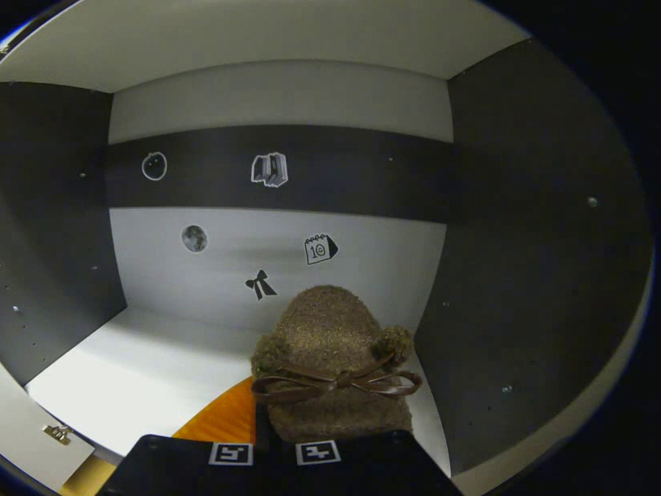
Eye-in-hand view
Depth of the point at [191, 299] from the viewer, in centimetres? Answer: 33.9 centimetres.
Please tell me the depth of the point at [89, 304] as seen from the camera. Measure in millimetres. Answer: 244 millimetres.
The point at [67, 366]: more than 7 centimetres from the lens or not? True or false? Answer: True.
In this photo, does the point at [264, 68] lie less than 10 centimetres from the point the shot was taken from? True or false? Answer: False.
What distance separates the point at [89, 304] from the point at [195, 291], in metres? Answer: 0.177 metres.
